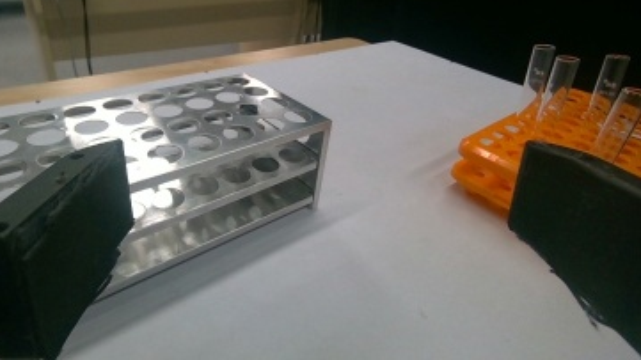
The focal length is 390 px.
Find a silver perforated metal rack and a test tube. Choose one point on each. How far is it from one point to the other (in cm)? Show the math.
Silver perforated metal rack: pixel (228, 142), depth ≈ 22.3 cm
Test tube: pixel (633, 100), depth ≈ 23.4 cm
Gap across the image ≈ 24.7 cm
Depth gap = 23.4 - 22.3 = 1.1 cm
Total distance = sqrt(gap across the image^2 + depth gap^2) = sqrt(24.7^2 + 1.1^2) = 24.7 cm
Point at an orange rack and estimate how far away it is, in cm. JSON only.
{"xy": [487, 169], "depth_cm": 29.0}
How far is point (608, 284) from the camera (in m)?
0.069
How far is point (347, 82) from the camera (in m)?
0.533
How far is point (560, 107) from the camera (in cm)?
30.1
